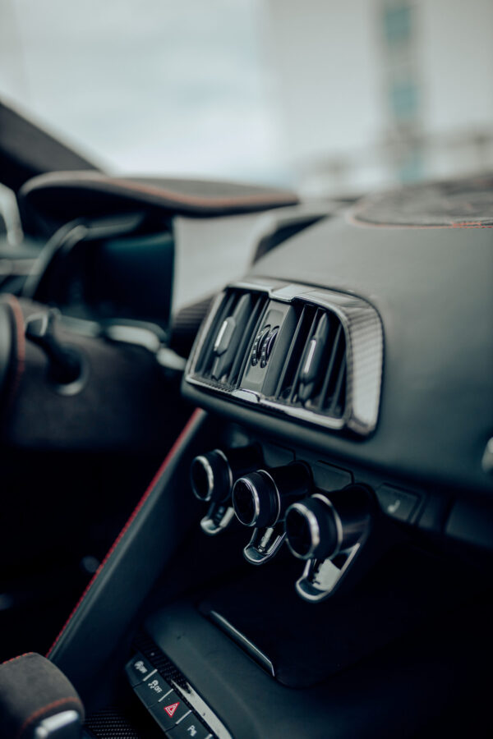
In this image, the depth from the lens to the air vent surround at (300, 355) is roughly 56.4 centimeters.
